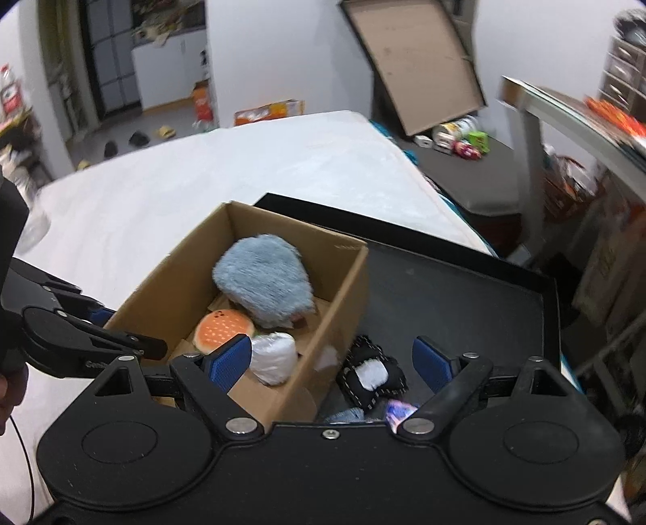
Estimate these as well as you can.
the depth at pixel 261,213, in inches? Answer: About 11 in.
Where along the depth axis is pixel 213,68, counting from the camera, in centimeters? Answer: Looks like 122 cm.
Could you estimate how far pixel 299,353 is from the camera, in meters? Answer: 0.28 m.
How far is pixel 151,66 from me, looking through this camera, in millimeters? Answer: It's about 1823 mm away.
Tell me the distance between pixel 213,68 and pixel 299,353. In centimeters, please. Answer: About 158 cm, straight-line.
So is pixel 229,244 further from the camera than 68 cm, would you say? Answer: no
